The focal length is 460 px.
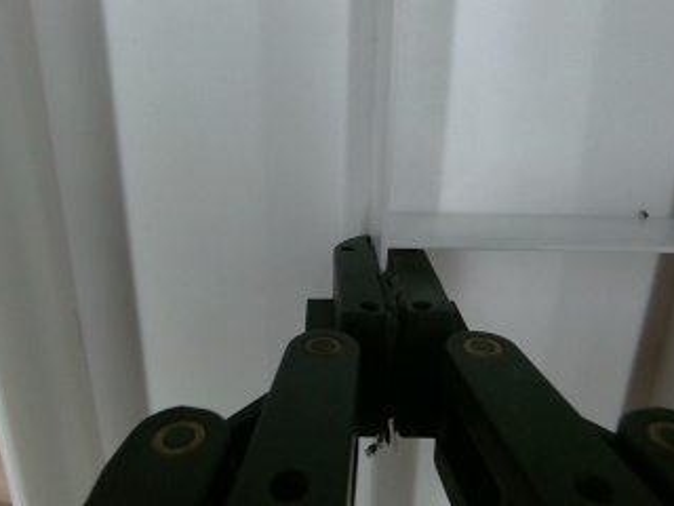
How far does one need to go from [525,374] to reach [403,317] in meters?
0.022

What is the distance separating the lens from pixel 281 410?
0.198 ft

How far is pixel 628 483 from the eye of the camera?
0.155 feet

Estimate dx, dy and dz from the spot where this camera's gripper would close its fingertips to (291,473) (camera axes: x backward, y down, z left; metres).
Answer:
(0.062, 0.017, 0.015)

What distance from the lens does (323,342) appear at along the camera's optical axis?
0.075 meters

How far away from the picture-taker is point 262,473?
0.167 ft

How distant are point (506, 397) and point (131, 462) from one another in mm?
48

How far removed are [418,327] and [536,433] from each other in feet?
0.089

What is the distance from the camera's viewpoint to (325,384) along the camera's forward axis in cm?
6.5

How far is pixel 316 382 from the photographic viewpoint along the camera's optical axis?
6.6 cm

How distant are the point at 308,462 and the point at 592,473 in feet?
0.103

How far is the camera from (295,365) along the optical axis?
6.9 centimetres

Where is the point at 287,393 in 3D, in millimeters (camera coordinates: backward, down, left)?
(-63, 19, 7)

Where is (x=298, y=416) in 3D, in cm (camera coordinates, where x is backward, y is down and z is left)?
(-5.9, 2.1, 0.5)

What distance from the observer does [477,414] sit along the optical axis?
0.062m

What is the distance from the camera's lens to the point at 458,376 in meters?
0.069

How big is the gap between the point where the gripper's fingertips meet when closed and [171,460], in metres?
0.069

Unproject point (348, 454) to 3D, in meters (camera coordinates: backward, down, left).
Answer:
(-0.053, 0.023, -0.001)
